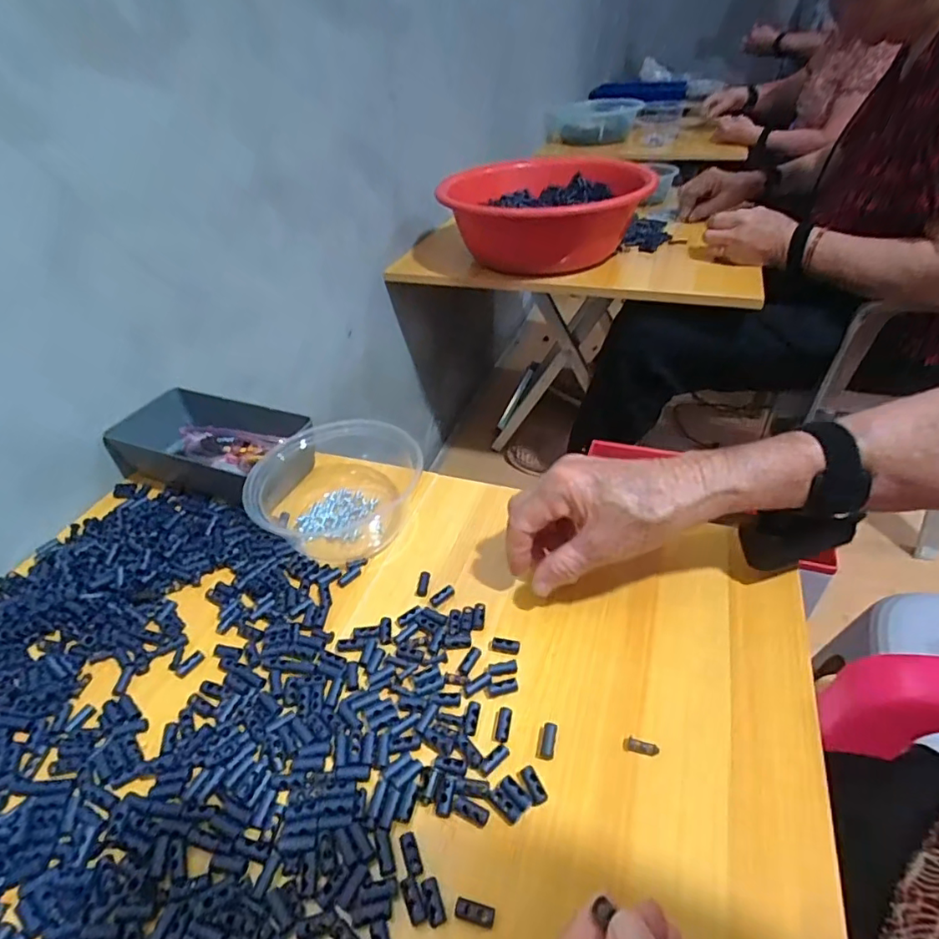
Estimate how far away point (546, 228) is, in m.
0.847
